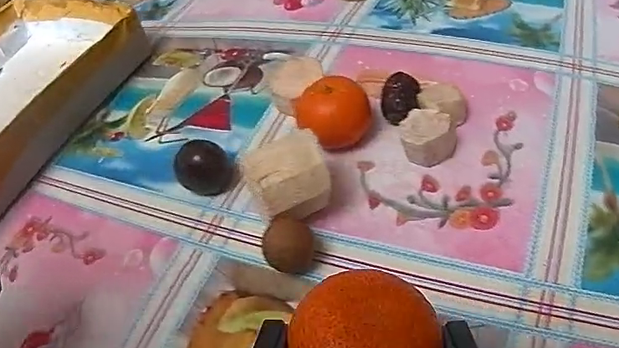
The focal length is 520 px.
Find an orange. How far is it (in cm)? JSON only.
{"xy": [365, 345], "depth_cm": 9.8}
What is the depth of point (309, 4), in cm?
33.5
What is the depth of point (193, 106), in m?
0.283
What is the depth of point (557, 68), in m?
0.260
